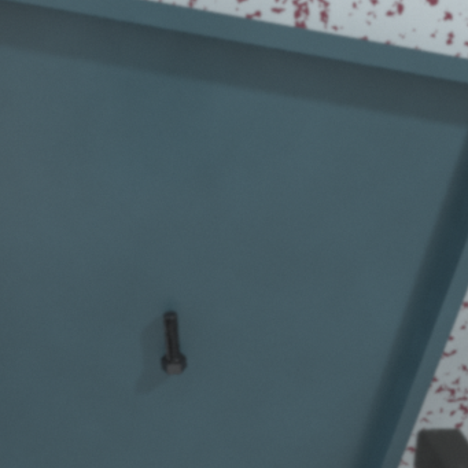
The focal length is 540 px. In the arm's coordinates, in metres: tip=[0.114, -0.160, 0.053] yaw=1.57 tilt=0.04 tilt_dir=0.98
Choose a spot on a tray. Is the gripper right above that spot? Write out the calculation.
Tray: at (213, 224)
Going straight down, the gripper lands at: (174, 217)
Gap right in the image ≈ 0.015 m
Gap up in the image ≈ -0.004 m
Image right, in the arm's axes = (cos(yaw), sin(yaw)) = (cos(1.57), sin(1.57)) = (0.001, 1.000)
Image up, in the arm's axes = (-sin(yaw), cos(yaw)) = (-1.000, 0.001)
Move = gap right × image right + gap up × image up = 0.015 × (0.001, 1.000) + (-0.004) × (-1.000, 0.001) = (0.004, 0.015) m
Target = tip + move = (0.114, -0.160) + (0.004, 0.015) = (0.118, -0.145) m
Distance to move = √(0.004² + 0.015²) = 0.016 m
Lined up (within 0.02 m)? 0.016 < 0.02, so yes
